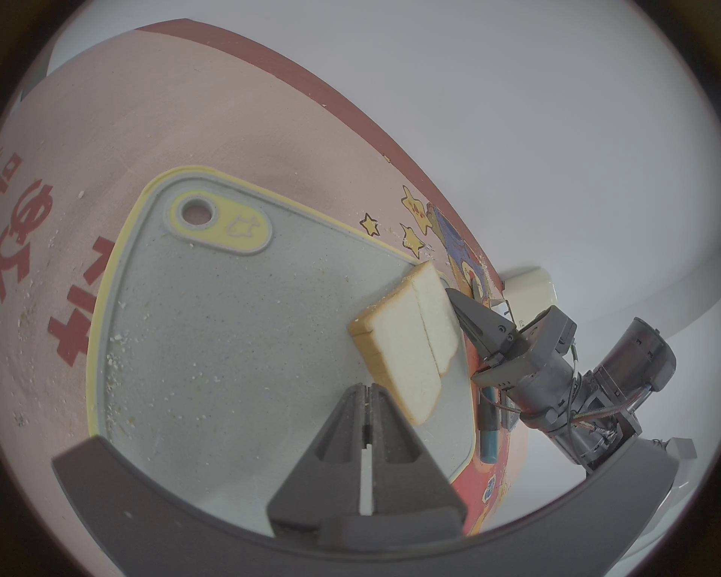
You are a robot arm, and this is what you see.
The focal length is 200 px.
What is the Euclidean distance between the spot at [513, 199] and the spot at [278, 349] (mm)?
487 millimetres.

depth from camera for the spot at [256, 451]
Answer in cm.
5.0 centimetres.

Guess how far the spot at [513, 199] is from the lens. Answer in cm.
33.0 centimetres.

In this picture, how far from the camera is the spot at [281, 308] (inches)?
3.0 inches.

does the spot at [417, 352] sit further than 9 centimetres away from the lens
Yes.

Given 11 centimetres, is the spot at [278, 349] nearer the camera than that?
Yes.

